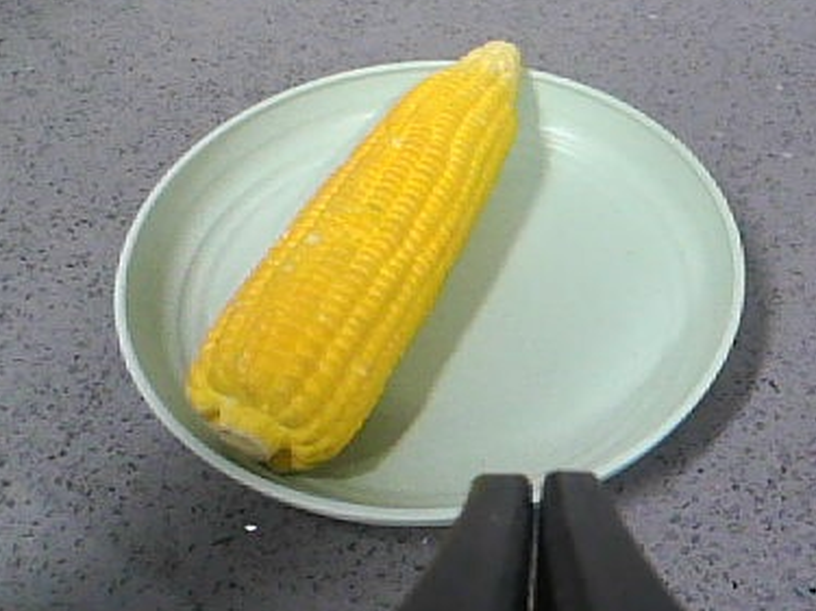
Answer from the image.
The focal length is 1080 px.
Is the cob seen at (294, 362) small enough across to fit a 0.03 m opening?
nope
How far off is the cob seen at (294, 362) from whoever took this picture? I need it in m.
~0.281 m
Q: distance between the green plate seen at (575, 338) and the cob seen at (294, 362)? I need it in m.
~0.084 m
